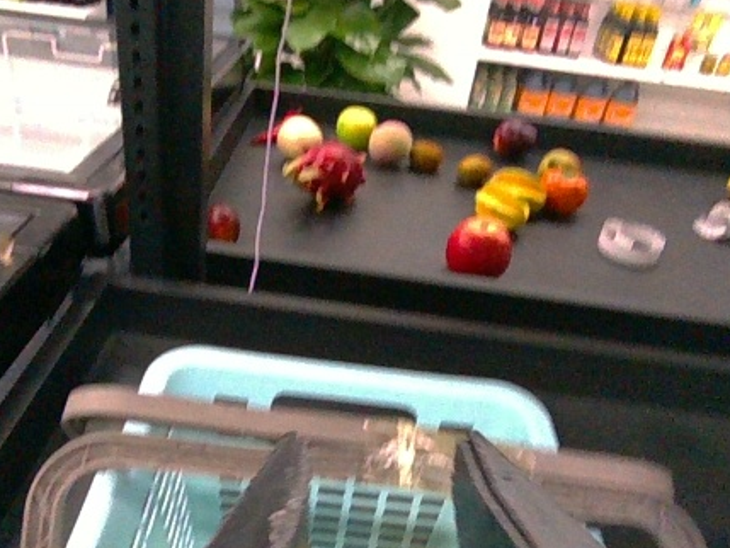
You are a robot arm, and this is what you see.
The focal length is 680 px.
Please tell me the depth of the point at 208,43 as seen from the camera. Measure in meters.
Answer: 0.737 m
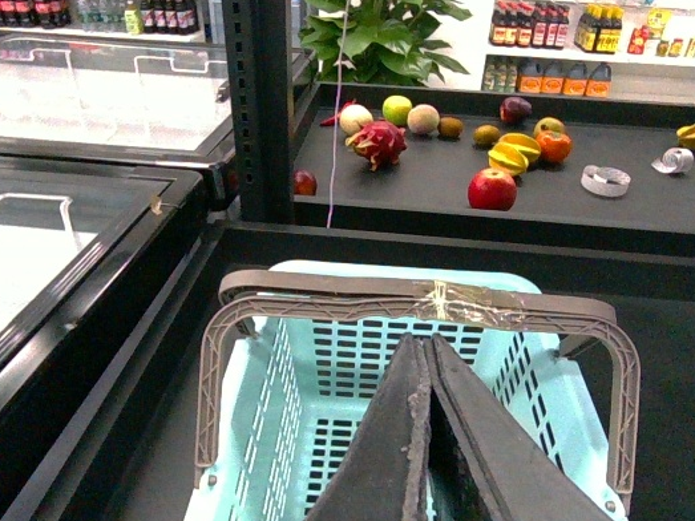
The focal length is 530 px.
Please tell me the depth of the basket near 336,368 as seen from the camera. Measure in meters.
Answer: 0.660 m
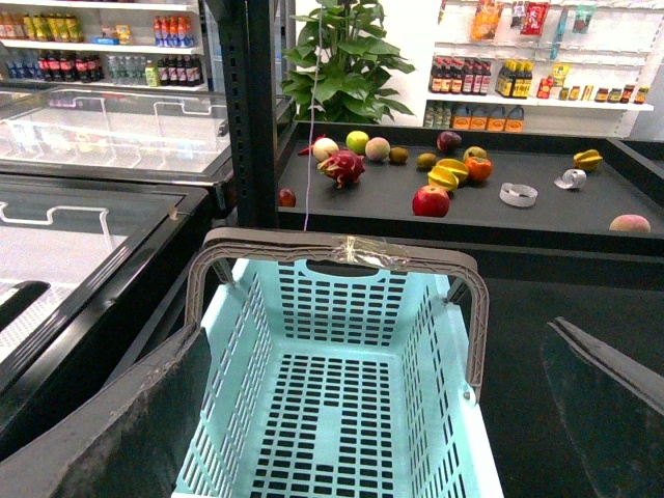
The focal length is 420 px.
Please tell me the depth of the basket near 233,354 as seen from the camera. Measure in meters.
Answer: 0.508 m
